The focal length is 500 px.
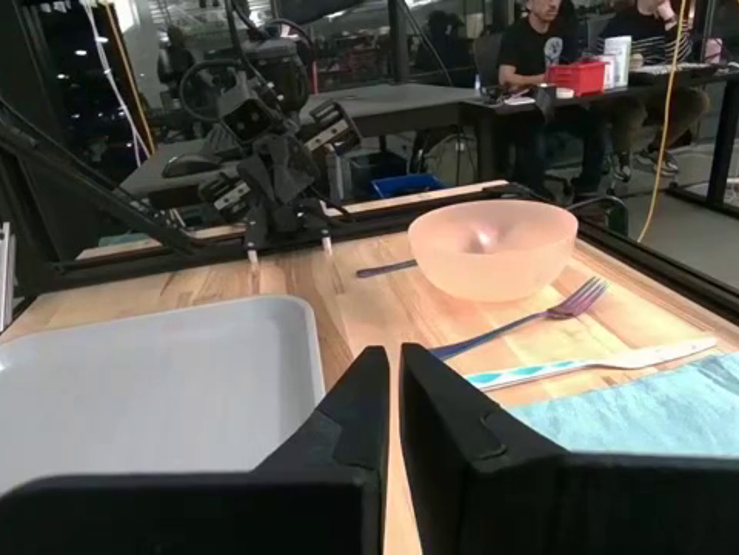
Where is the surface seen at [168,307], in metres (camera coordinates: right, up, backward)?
(-0.245, -0.037, -0.590)

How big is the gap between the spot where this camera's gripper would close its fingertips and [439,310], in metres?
0.411

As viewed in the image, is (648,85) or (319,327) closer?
(319,327)

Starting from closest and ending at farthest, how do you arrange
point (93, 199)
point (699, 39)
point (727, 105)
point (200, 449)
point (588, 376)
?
point (200, 449), point (588, 376), point (93, 199), point (699, 39), point (727, 105)

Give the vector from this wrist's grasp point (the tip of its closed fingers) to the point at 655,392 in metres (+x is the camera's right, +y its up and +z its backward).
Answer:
(0.194, -0.061, -0.246)

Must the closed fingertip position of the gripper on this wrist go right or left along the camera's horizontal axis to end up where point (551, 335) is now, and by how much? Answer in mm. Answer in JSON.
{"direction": "right", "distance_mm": 156}

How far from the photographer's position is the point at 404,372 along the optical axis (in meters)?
0.091

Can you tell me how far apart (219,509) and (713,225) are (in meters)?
3.287

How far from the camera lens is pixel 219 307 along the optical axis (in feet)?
1.665

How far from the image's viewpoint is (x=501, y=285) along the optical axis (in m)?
0.498

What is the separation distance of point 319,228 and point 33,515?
27.90 inches

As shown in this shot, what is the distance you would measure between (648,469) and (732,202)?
360.5 centimetres

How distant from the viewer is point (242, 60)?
538 millimetres

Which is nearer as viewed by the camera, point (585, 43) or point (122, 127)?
point (585, 43)

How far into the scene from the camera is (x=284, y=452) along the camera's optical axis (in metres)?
0.060

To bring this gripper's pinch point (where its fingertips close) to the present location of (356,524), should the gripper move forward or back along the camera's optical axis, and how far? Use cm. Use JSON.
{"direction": "back", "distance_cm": 7.5}

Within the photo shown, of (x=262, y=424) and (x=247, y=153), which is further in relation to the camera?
(x=247, y=153)

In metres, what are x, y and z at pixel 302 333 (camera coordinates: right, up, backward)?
(-0.066, -0.055, -0.480)

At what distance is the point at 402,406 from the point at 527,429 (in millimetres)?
27

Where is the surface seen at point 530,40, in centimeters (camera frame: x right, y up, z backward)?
(72.2, 106.6, -227.0)

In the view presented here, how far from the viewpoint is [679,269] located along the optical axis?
1.672 ft

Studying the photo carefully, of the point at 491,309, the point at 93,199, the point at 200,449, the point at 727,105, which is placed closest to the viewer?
the point at 200,449

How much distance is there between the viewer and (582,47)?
220.6cm

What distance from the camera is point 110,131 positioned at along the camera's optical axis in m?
3.086

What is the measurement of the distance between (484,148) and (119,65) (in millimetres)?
2325

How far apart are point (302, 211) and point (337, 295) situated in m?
0.214

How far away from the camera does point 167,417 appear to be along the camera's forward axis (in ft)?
1.283
